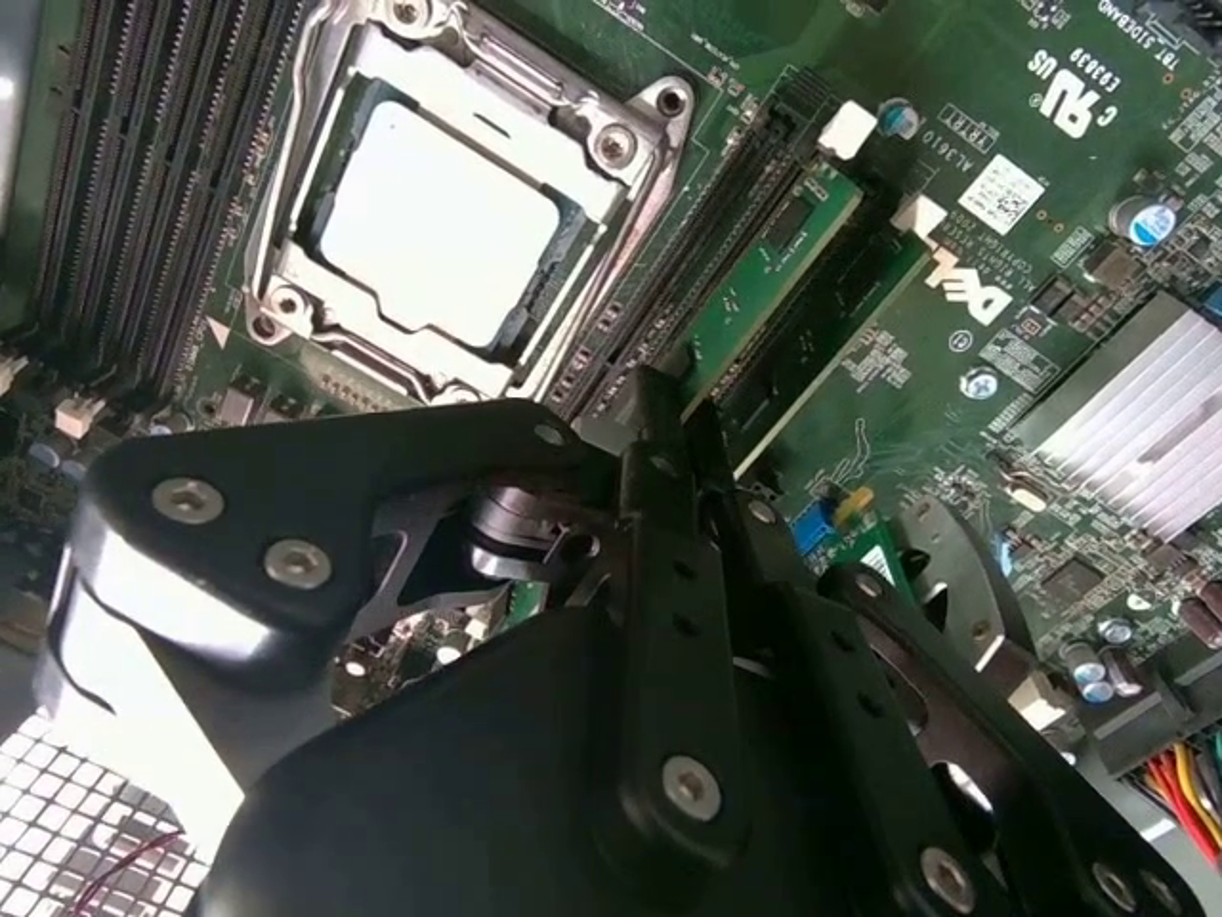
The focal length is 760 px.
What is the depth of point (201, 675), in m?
0.071
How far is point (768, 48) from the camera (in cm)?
14.4
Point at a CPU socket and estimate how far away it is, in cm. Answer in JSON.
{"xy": [464, 195], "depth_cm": 15.7}
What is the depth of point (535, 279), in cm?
16.6
